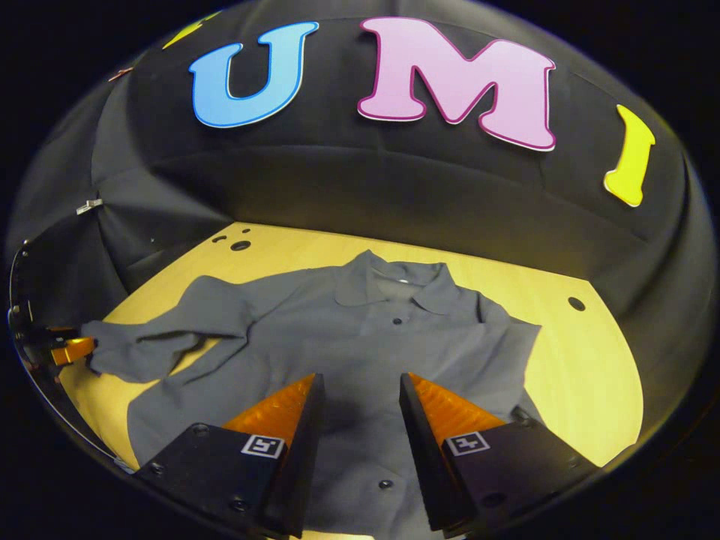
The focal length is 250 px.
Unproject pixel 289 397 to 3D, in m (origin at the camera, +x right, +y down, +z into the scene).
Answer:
(-0.038, 0.078, 0.110)

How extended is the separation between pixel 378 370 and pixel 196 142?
683 mm

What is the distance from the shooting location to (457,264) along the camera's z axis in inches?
20.99

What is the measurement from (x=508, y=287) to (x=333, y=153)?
490 mm

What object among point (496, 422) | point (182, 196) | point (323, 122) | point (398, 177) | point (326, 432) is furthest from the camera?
point (182, 196)

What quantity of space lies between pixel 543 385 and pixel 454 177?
451 millimetres

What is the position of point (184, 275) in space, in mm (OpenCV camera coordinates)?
(-413, 12, 459)

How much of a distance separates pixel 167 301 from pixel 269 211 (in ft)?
1.19

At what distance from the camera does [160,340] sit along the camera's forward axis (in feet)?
0.86

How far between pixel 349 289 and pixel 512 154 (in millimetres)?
433

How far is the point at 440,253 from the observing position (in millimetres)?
571

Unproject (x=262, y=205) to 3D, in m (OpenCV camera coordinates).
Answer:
(-0.255, -0.195, 0.578)

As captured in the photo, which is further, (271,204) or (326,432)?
(271,204)

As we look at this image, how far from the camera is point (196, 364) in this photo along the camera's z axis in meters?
0.26

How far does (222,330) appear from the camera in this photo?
0.29 meters

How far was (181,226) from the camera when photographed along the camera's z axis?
0.53 meters

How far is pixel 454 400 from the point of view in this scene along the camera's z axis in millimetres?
100

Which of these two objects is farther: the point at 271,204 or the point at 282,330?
the point at 271,204

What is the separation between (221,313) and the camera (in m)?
0.31

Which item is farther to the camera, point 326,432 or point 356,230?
point 356,230

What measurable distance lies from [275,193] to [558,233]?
2.291ft

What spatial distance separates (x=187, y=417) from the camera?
0.19m

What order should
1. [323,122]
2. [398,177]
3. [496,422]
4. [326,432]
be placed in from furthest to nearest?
[398,177] > [323,122] > [326,432] > [496,422]
